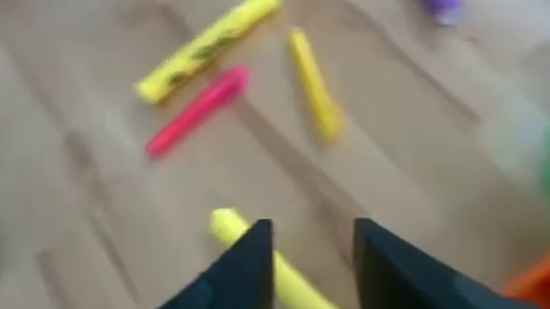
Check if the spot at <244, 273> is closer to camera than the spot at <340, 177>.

yes

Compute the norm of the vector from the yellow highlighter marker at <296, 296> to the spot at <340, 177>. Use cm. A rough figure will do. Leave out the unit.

8

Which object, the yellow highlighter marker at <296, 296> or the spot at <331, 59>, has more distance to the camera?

spot at <331, 59>

